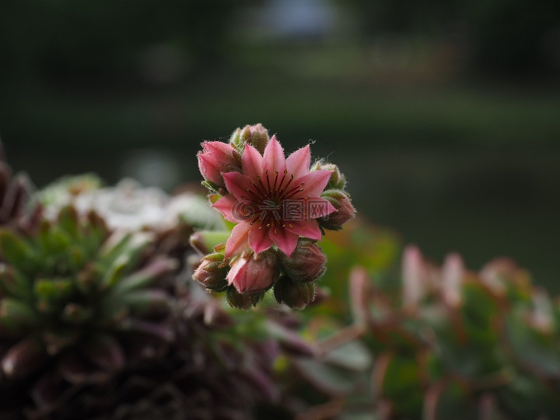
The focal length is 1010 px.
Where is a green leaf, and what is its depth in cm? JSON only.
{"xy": [146, 275], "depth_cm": 26.9}
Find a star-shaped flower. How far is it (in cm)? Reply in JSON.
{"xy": [273, 200], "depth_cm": 19.6}
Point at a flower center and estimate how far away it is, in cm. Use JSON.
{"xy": [273, 199], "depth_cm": 19.6}
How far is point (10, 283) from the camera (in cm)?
26.6
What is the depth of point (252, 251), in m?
0.19
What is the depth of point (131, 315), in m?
0.27
